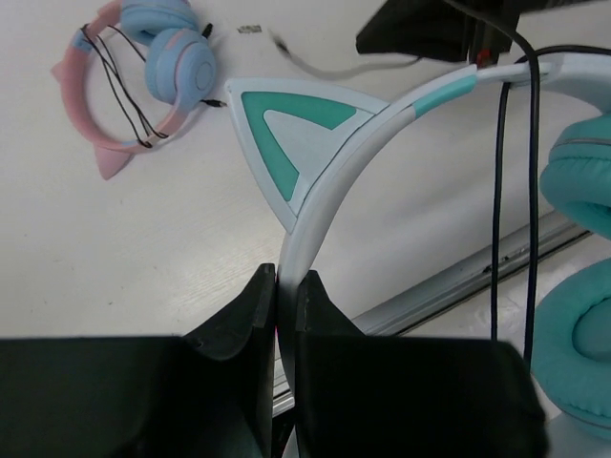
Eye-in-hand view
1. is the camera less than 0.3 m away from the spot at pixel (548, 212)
No.
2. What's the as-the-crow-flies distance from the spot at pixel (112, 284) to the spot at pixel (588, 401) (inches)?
Roughly 19.3 in.
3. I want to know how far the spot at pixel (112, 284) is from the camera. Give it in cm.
Roughly 47.9 cm.
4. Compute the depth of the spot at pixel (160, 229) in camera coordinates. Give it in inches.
Roughly 18.8 in.
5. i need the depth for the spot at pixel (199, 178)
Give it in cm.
Roughly 47.6 cm.
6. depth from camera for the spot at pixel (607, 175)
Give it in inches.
Roughly 5.1 in.
